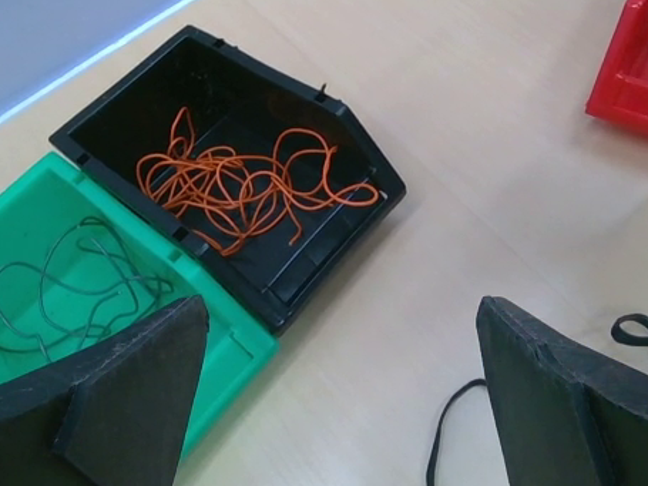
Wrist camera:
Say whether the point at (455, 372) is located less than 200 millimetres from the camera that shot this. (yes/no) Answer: No
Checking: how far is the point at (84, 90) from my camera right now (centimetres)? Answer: 48.8
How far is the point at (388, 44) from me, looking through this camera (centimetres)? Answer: 43.6
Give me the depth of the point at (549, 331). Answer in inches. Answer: 4.3
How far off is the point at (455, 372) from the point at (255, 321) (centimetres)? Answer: 11.6
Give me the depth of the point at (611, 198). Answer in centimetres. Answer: 33.8
